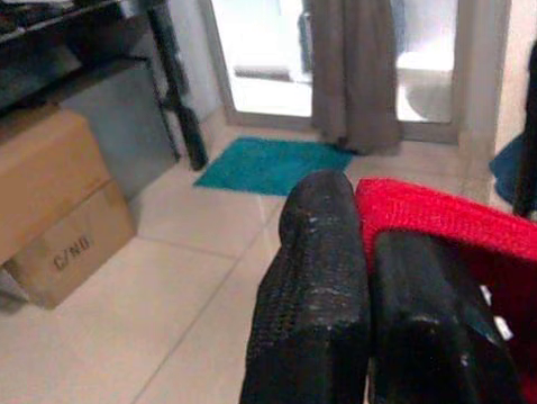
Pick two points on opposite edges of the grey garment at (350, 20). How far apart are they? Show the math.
Actual size: about 24.3 cm
Endpoints: (311, 23), (392, 18)
Size in pixels = sqrt((392 - 311)^2 + (23 - 18)^2) = 81 px
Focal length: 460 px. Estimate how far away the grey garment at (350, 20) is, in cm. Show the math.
Distance = focal length * actual size / size in pixels = 460 * 24.3 / 81 = 138.0 cm
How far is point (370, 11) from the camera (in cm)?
130.7
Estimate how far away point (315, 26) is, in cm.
139.1
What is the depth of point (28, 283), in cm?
117.6
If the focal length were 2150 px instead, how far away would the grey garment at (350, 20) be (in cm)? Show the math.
Distance = focal length * actual size / size in pixels = 2150 * 24.3 / 81 = 645.0 cm
